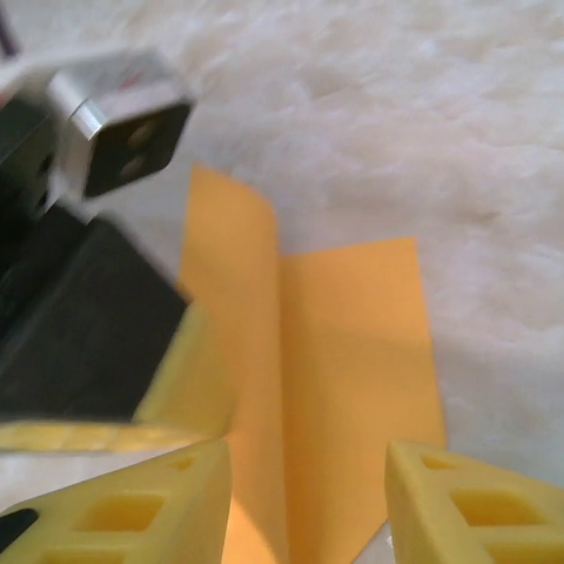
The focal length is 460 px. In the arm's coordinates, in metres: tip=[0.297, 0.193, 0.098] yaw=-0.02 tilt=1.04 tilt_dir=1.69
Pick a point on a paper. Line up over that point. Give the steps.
Paper: pixel (323, 331)
Spot straight below the gripper: (364, 515)
Gap right in the picture ≈ -0.014 m
Gap up in the picture ≈ 0.076 m
Picture right, in the arm's axes = (cos(yaw), sin(yaw)) = (cos(-0.02), sin(-0.02)) = (1.000, -0.020)
Picture up, in the arm's axes = (-sin(yaw), cos(yaw)) = (0.020, 1.000)
Move = gap right × picture right + gap up × picture up = -0.014 × (1.000, -0.020) + 0.076 × (0.020, 1.000) = (-0.012, 0.076) m
Goal = tip + move = (0.297, 0.193) + (-0.012, 0.076) = (0.285, 0.269) m
Length of the move = √((-0.012)² + 0.076²) = 0.077 m
Lined up to begin with (within 0.02 m)? 0.077 ≥ 0.02, so no
